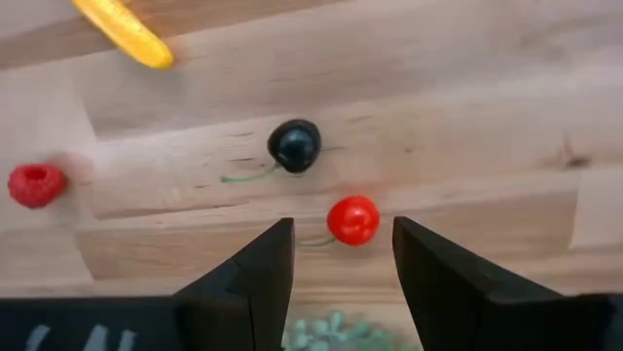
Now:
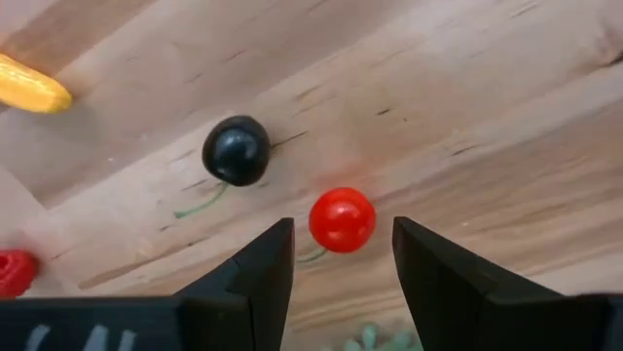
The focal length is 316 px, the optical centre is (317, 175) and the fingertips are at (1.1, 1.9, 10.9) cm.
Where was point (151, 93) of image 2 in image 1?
[238, 79]
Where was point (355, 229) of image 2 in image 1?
[362, 229]
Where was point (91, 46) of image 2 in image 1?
[206, 28]
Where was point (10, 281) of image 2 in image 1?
[44, 192]
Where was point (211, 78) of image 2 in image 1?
[290, 85]
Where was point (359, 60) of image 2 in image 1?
[403, 109]
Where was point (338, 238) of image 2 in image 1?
[348, 233]
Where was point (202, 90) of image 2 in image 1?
[280, 91]
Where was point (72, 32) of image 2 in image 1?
[196, 13]
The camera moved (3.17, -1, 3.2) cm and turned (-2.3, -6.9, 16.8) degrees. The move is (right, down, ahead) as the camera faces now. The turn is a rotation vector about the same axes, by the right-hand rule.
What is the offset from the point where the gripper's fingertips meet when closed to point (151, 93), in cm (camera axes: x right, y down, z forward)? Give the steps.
In image 1: (238, 79)
Lens distortion: small
Corrected for the turn = (238, 79) rotated by (2.3, 6.9, -16.8) degrees = (251, 89)
Shift in x = 251 - 151 = 100 px
Pixels from centre = 251 - 317 = -66 px
Depth = (focal length * move right - pixels from centre * move ahead) / shift = (316 * 3.17 - (-66) * 3.2) / 100 = (1001.72 - (-211.2)) / 100 = 1212.92 / 100 = 12.1 cm
Right of the camera = (x - centre x) * depth / focal length = (151 - 317) * 12.1 / 316 = -6.4 cm
Down from the camera = (y - centre y) * depth / focal length = (93 - 175) * 12.1 / 316 = -3.1 cm
From the fingertips = (right, down, depth) - fingertips = (-6.4, -3.1, 12.1) - (1.1, 1.9, 10.9) = (-7.5, -5.0, 1.2) cm
Between the fingers? no
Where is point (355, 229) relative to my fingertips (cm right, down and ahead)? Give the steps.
In image 1: (362, 229)
Lens distortion: small
Corrected for the turn = (362, 229) rotated by (2.3, 6.9, -16.8) degrees = (413, 196)
Shift in x = 413 - 355 = 58 px
Pixels from centre = 413 - 317 = 96 px
Depth = (focal length * move right - pixels from centre * move ahead) / shift = (316 * 3.17 - 96 * 3.2) / 58 = (1001.72 - 307.2) / 58 = 694.52 / 58 = 12.0 cm
Right of the camera = (x - centre x) * depth / focal length = (355 - 317) * 12.0 / 316 = 1.4 cm
Down from the camera = (y - centre y) * depth / focal length = (229 - 175) * 12.0 / 316 = 2.1 cm
From the fingertips = (right, down, depth) - fingertips = (1.4, 2.1, 12.0) - (1.1, 1.9, 10.9) = (0.3, 0.2, 1.1) cm
Between the fingers? maybe
